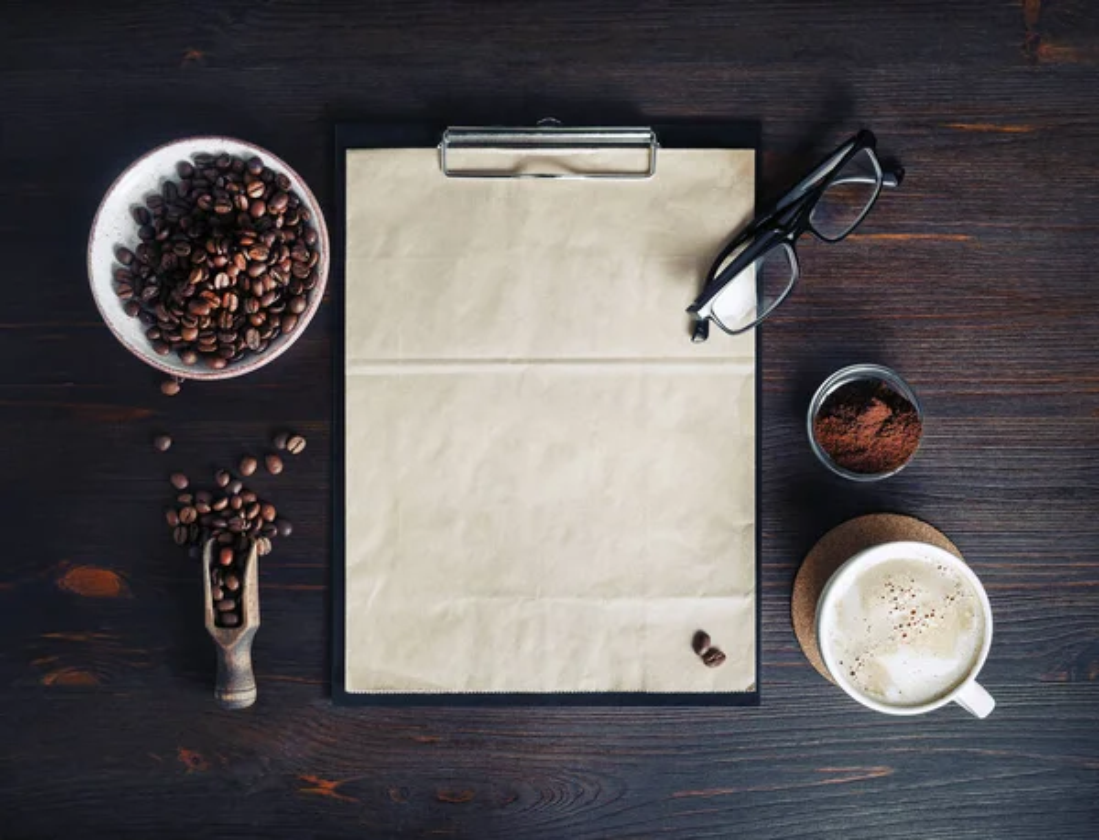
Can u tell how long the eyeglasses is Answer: 14.2 cm
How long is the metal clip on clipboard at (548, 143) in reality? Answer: 11.6 cm
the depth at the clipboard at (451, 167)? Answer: 72.8 cm
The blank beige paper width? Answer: 21.7 cm
